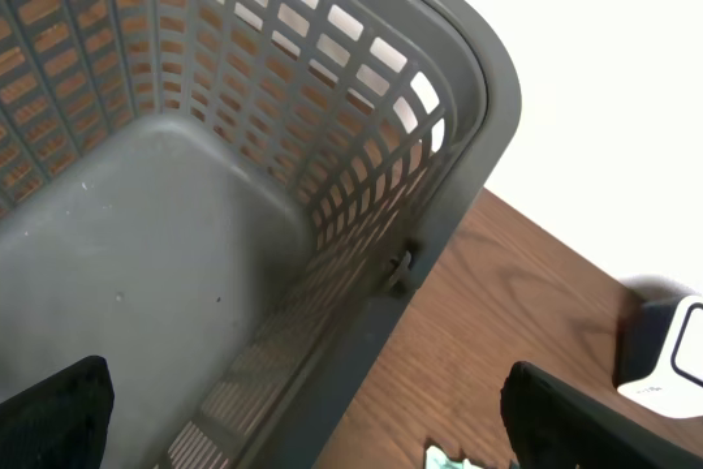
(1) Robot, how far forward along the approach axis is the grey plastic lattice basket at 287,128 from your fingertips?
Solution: 0.320 m
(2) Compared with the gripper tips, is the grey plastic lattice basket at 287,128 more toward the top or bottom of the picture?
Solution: top
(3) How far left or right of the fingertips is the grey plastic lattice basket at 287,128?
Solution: left by 0.020 m
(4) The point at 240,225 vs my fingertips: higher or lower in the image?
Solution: higher
